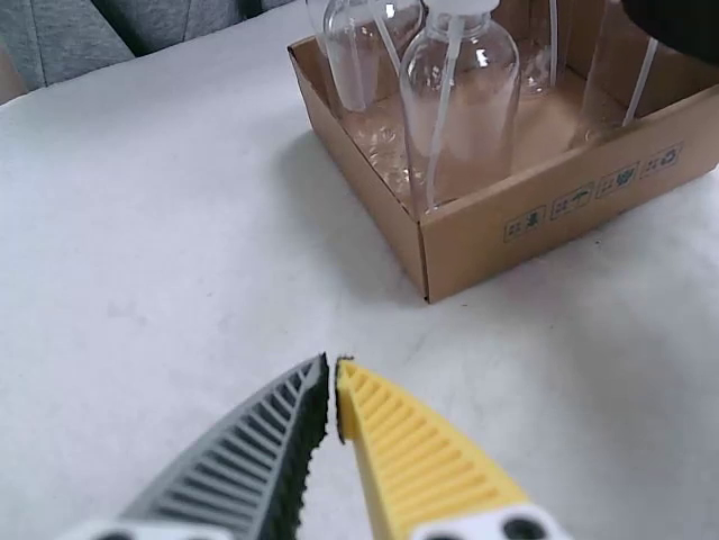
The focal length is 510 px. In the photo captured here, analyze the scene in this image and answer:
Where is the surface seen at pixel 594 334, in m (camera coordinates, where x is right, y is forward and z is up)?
(0.095, 0.205, -0.025)

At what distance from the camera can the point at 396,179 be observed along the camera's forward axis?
0.283 metres

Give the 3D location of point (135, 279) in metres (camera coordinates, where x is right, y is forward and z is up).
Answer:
(-0.122, 0.277, -0.003)

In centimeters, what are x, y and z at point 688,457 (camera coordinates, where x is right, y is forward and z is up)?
(11.3, 17.4, -6.3)

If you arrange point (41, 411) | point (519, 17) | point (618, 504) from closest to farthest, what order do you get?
point (618, 504)
point (41, 411)
point (519, 17)

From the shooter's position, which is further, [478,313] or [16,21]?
[16,21]

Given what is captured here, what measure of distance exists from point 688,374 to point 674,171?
0.309 ft

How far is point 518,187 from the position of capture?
19.2cm

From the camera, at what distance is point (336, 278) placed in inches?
9.86

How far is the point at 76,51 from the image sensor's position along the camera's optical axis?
428 mm

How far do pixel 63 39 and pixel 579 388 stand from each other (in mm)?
461

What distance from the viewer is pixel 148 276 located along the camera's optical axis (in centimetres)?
27.6

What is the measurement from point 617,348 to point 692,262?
0.174 ft

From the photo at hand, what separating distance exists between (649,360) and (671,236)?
63 millimetres

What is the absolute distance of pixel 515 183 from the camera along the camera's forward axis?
0.191m

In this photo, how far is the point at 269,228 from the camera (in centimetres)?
28.1

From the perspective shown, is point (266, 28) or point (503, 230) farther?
point (266, 28)

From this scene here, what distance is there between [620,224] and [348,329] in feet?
0.439

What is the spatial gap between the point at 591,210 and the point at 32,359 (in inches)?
11.01

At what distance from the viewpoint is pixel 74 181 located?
0.349 m

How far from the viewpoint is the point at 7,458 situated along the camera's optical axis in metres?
0.225

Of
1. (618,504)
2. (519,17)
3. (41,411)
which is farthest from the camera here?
(519,17)

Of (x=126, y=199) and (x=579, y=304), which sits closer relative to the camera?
(x=579, y=304)
